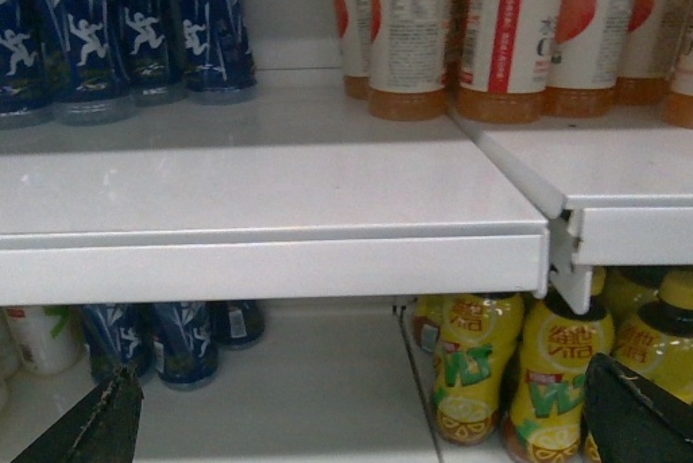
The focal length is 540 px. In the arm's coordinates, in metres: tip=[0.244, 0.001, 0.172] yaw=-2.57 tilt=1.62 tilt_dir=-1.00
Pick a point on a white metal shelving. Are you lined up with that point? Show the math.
White metal shelving: at (205, 257)
Where the gripper would land if it went straight down: below the image
Offset right in the image: about -0.060 m
Offset up in the image: about 0.162 m
Image right, in the arm's axes = (cos(yaw), sin(yaw)) = (cos(-2.57), sin(-2.57)) = (-0.841, -0.541)
Image up, in the arm's axes = (-sin(yaw), cos(yaw)) = (0.541, -0.841)
Move = offset right * image right + offset up * image up = -0.060 * (-0.841, -0.541) + 0.162 * (0.541, -0.841) = (0.138, -0.104) m
Goal = tip + move = (0.244, 0.001) + (0.138, -0.104) = (0.382, -0.103) m
Distance to move = sqrt(0.138^2 + (-0.104)^2) = 0.173 m
Lined up (within 0.02 m)? 0.173 >= 0.02, so no
